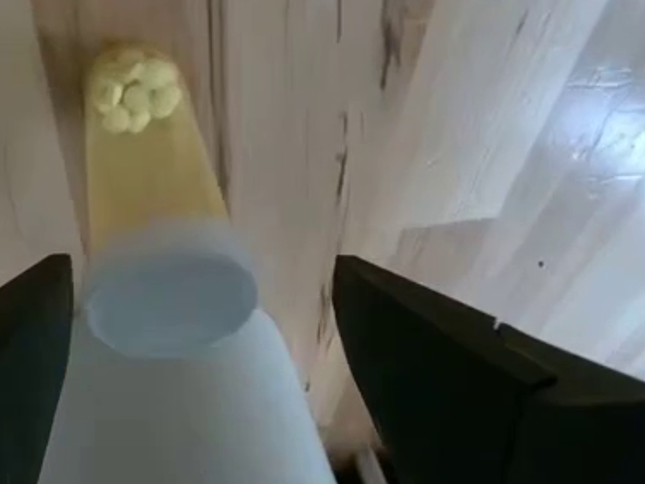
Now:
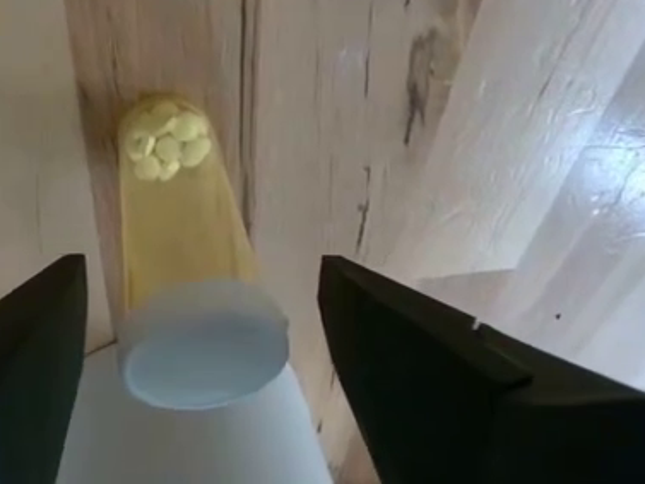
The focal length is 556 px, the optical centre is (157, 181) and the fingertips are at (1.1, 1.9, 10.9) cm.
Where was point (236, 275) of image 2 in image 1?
[199, 218]
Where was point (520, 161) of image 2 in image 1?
[499, 104]
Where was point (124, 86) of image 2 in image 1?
[86, 33]
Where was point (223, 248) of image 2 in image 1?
[195, 201]
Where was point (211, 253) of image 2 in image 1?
[183, 206]
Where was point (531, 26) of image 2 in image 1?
out of view
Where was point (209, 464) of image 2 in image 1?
[192, 419]
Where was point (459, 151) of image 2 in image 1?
[436, 95]
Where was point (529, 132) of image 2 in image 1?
[507, 73]
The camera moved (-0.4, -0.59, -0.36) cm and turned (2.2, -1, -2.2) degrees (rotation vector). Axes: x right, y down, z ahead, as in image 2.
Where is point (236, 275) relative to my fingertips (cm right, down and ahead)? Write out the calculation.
In image 1: (199, 218)
Lens distortion: small
Corrected for the turn = (199, 218) rotated by (-2.2, 1, 2.2) degrees = (207, 241)
Disparity in y = 241 - 275 = -34 px
Pixels from centre = 241 - 181 = 60 px
Depth = (focal length * move down - pixels from centre * move ahead) / disparity = (556 * (-0.59) - 60 * (-0.36)) / (-34) = (-328.04 - (-21.6)) / (-34) = -306.44 / (-34) = 9.0 cm
Right of the camera = (x - centre x) * depth / focal length = (236 - 157) * 9.0 / 556 = 1.3 cm
Down from the camera = (y - centre y) * depth / focal length = (275 - 181) * 9.0 / 556 = 1.5 cm
From the fingertips = (right, down, depth) - fingertips = (1.3, 1.5, 9.0) - (1.1, 1.9, 10.9) = (0.2, -0.4, -1.9) cm
Between the fingers? yes
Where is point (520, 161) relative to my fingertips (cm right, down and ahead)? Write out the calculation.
In image 1: (499, 104)
Lens distortion: small
Corrected for the turn = (499, 104) rotated by (-2.2, 1, 2.2) degrees = (513, 138)
Disparity in y = 138 - 161 = -23 px
Pixels from centre = 138 - 181 = -43 px
Depth = (focal length * move down - pixels from centre * move ahead) / disparity = (556 * (-0.59) - (-43) * (-0.36)) / (-23) = (-328.04 - 15.48) / (-23) = -343.52 / (-23) = 14.9 cm
Right of the camera = (x - centre x) * depth / focal length = (520 - 157) * 14.9 / 556 = 9.7 cm
Down from the camera = (y - centre y) * depth / focal length = (161 - 181) * 14.9 / 556 = -0.5 cm
From the fingertips = (right, down, depth) - fingertips = (9.7, -0.5, 14.9) - (1.1, 1.9, 10.9) = (8.6, -2.4, 4.0) cm
Between the fingers? no
